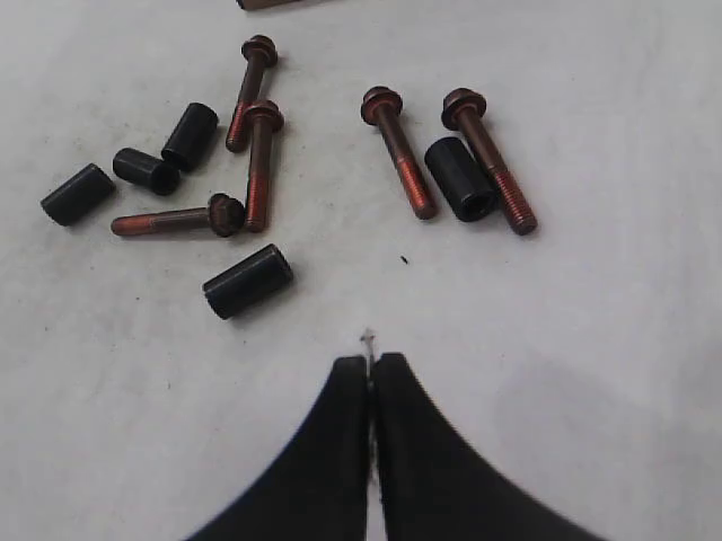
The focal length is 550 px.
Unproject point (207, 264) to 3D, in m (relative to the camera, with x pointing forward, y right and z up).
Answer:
(0.250, -0.072, -0.008)

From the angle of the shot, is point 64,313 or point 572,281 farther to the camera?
point 64,313

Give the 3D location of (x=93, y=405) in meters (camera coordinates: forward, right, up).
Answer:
(0.227, -0.111, -0.065)

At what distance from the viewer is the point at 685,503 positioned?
0.488 ft

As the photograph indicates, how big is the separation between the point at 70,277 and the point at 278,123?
12.7 centimetres

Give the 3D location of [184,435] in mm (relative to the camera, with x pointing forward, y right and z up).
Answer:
(208, -68, -70)

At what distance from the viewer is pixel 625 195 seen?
20.2cm

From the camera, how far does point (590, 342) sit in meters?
0.180

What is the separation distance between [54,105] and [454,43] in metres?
0.265

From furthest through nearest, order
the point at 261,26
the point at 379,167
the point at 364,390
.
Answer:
the point at 261,26 → the point at 379,167 → the point at 364,390

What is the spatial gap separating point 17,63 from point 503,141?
0.382 meters

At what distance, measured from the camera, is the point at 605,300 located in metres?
0.185

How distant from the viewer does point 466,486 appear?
0.244ft

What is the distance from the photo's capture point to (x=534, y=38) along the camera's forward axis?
259mm

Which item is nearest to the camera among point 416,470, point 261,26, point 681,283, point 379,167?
point 416,470

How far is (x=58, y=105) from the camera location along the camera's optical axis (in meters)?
0.367

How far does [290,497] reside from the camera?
0.240 feet

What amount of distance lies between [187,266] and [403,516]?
0.670ft

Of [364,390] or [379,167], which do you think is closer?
[364,390]

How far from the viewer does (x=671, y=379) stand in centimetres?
16.6

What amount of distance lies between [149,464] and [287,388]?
58 mm

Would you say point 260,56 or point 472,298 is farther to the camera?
point 260,56

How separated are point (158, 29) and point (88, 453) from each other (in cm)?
28.5
